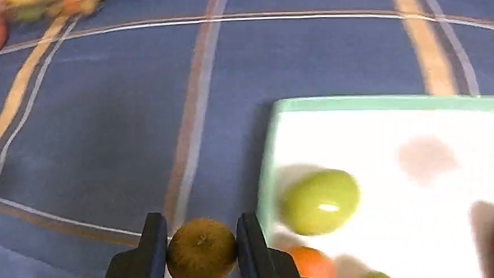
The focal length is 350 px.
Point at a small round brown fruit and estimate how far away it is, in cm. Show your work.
Location: (204, 247)
Endpoints: (173, 236), (229, 273)
Size in the image = √((229 − 173)² + (273 − 236)²) = 67 px
Real size ≈ 2.4 cm
Distance = focal length × real size ÷ size in the image = 350 × 2.4 ÷ 67 = 12.5 cm
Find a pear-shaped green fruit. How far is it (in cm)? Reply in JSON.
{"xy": [317, 203], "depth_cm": 18.5}
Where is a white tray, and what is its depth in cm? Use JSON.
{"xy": [437, 167], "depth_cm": 20.4}
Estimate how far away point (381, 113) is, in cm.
22.6
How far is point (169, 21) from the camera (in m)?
0.367
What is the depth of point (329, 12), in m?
0.314
